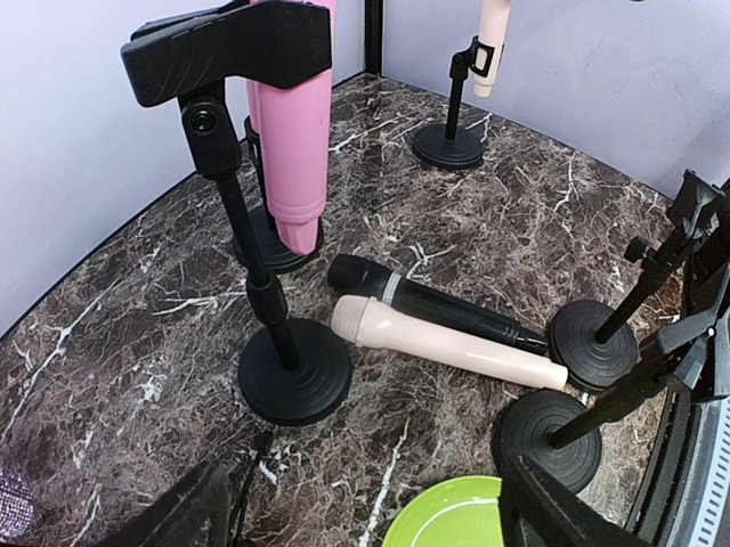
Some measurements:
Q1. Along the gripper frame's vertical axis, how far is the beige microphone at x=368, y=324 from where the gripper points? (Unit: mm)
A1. The gripper should go 94mm down.

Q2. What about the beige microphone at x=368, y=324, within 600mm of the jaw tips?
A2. Yes.

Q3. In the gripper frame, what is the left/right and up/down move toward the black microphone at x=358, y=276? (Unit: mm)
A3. You'd move 1mm left and 71mm down.

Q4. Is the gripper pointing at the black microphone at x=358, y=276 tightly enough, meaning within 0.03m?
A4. No.

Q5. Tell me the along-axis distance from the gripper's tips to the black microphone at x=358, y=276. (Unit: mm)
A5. The black microphone at x=358, y=276 is 291mm ahead.

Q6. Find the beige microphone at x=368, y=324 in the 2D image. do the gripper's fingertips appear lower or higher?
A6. The gripper's fingertips are lower in the 2D image.

